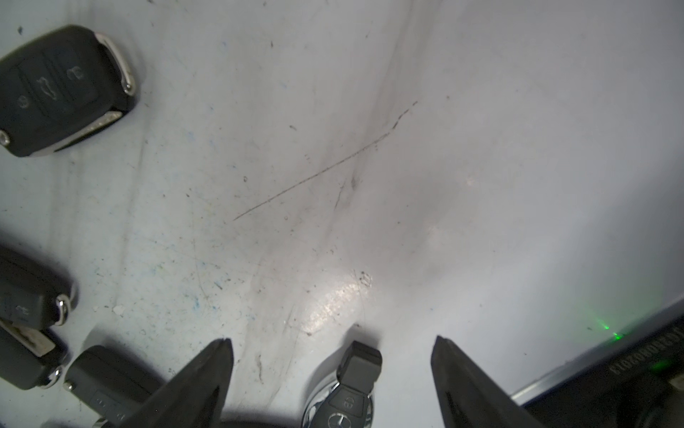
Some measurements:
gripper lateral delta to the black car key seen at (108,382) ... 129 millimetres left
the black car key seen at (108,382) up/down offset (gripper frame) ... 51 millimetres down
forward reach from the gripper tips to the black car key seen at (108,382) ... 17 millimetres
